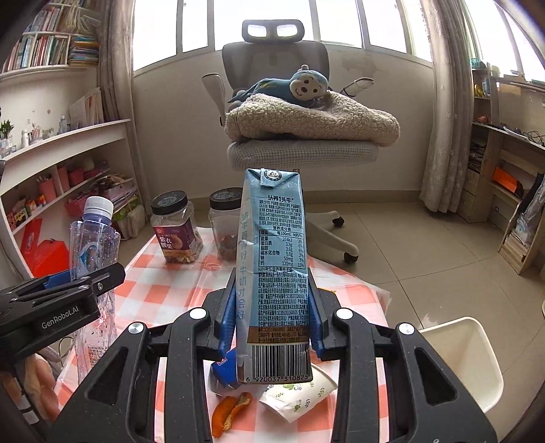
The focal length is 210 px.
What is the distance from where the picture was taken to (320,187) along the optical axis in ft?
4.428

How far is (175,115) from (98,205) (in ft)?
4.143

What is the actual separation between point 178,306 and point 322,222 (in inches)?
31.15

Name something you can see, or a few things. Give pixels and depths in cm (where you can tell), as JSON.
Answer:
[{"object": "blue packet", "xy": [221, 371], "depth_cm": 21.3}, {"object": "office chair", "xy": [300, 150], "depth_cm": 51.0}, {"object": "light blue milk carton", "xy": [272, 266], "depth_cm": 9.8}, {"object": "white bin", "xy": [463, 361]}, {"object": "crumpled paper cup", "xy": [300, 391], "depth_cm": 19.0}]

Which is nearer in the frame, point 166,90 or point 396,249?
point 396,249

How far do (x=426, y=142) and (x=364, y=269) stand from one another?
1107 millimetres

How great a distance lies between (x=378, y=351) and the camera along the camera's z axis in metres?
0.063

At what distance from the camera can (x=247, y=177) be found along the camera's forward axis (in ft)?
0.391

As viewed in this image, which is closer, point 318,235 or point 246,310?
point 246,310

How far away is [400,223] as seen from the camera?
1.097 metres

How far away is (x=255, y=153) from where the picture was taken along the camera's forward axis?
1.659 ft

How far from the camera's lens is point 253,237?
10.3 cm

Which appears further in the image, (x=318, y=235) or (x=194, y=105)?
(x=194, y=105)

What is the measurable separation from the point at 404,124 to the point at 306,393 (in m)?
1.516

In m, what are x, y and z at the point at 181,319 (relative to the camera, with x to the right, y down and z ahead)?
(-0.036, 0.039, 0.072)

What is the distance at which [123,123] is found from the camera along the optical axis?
3.237 feet

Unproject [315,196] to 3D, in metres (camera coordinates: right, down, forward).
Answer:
(0.287, -0.176, 1.372)

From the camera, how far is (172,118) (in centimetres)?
111.6
